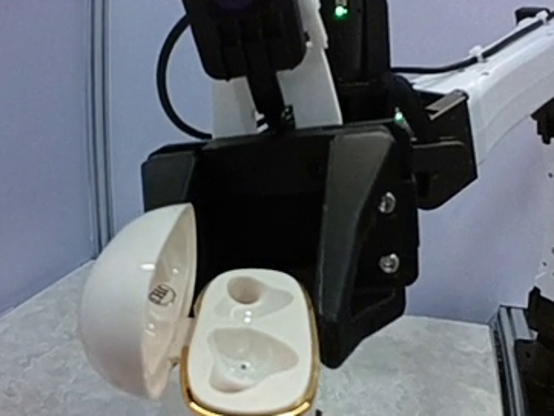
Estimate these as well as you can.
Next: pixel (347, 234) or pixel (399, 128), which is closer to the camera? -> Looks like pixel (347, 234).
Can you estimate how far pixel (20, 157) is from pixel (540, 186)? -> I'd say 806 mm.
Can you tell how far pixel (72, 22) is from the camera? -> Somewhere near 811 mm.
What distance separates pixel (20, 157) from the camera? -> Pixel (20, 157) sits about 740 mm away.
